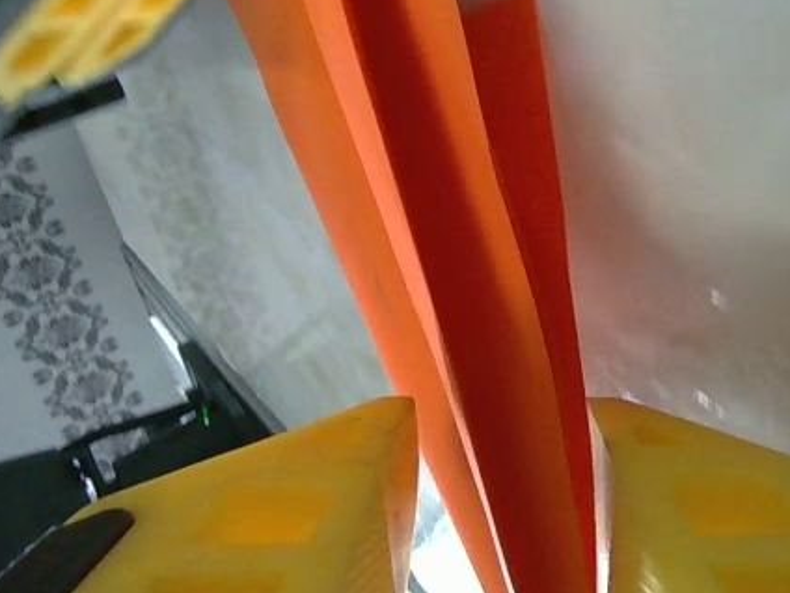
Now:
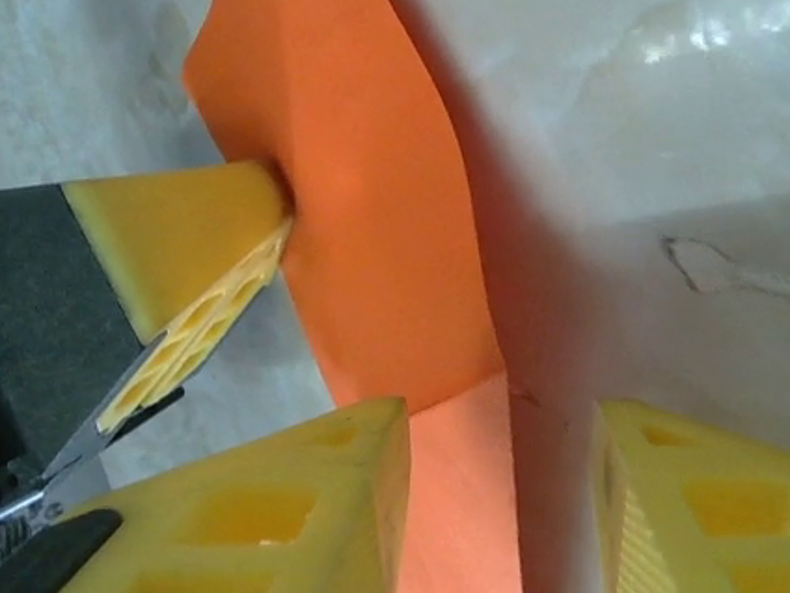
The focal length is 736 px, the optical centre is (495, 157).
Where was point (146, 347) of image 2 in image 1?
moved
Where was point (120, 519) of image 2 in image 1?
on the gripper
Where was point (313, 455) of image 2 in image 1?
on the gripper
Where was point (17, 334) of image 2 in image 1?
out of view
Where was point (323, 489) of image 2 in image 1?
on the gripper
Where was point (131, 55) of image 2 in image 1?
out of view
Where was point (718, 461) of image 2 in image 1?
on the gripper
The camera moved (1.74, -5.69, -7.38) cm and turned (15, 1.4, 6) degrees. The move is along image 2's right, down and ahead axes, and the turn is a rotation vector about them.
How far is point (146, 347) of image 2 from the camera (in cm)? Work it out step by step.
Match in image 1: it moved, so can't triangulate
Depth ~ 13.8 cm
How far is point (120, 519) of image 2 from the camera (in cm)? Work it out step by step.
Match in image 1: it moves with the camera, so can't triangulate
Depth ~ 6.3 cm
